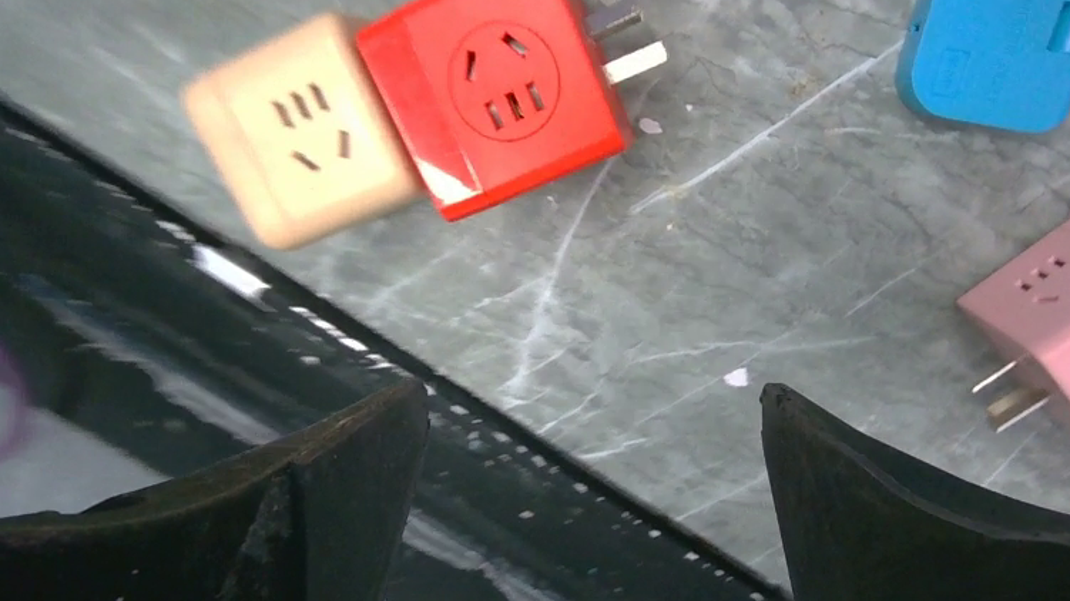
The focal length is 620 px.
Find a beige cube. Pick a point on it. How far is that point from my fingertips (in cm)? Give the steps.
Where the fingertips would meet: at (591, 392), depth ≈ 14.9 cm
Beige cube: at (287, 111), depth ≈ 17.8 cm
Forward = object depth - fingertip depth = 17.8 - 14.9 = 2.9 cm
Right of the fingertips ≈ -9.0 cm
Down from the fingertips ≈ -7.8 cm
Distance = √(forward² + right² + down²) = √(2.9² + (-9.0)² + (-7.8)²) = 12.3 cm
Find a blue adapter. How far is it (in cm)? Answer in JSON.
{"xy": [1009, 32], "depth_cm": 19.3}
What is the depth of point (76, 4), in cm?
22.9
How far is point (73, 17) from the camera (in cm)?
23.1
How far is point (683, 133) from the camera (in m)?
0.23
